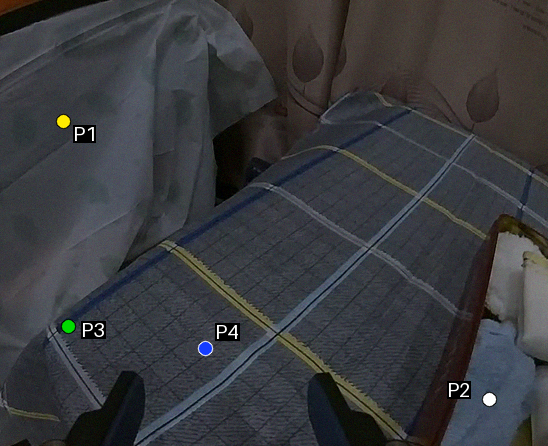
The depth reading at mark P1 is 51.4 centimetres.
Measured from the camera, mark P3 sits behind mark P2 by 5.1 centimetres.
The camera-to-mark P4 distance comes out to 20.0 centimetres.
